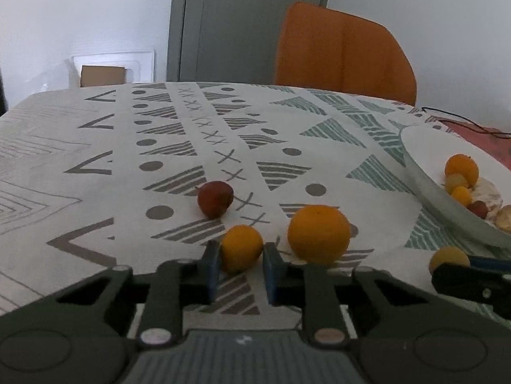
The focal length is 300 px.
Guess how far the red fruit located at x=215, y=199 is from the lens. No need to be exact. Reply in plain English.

From the lens, the red fruit located at x=215, y=199 is about 19 centimeters away.

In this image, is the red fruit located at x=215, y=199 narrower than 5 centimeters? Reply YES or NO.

YES.

